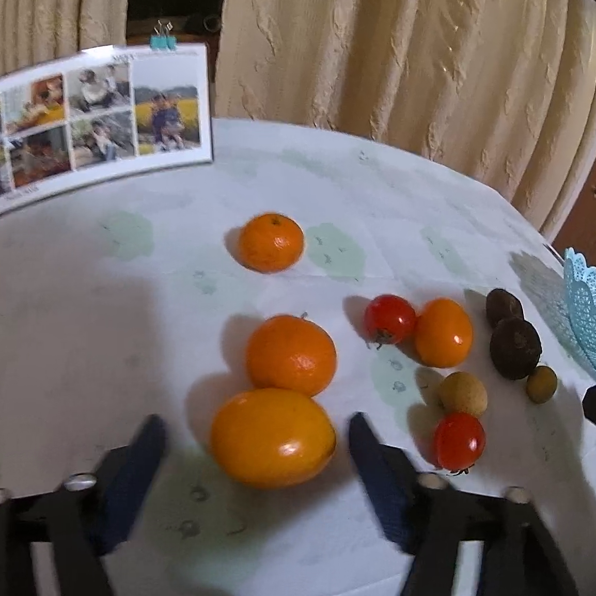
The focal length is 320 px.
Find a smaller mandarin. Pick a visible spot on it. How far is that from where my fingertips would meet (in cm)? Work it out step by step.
Where the fingertips would meet: at (255, 418), depth: about 13.1 cm
Smaller mandarin: at (271, 242), depth: about 17.8 cm
Ahead = object depth - fingertip depth = 17.8 - 13.1 = 4.7 cm
Right of the fingertips: about 0.9 cm
Down from the fingertips: about -8.8 cm
Straight-line distance = sqrt(ahead^2 + right^2 + down^2) = sqrt(4.7^2 + 0.9^2 + (-8.8)^2) = 10.0 cm
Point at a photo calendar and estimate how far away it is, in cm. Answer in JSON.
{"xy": [73, 131], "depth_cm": 21.7}
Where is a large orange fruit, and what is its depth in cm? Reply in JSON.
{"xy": [273, 437], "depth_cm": 9.7}
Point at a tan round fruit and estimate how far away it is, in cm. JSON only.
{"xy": [463, 393], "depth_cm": 13.2}
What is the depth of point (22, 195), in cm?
22.1
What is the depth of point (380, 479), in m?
0.08
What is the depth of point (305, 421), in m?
0.10
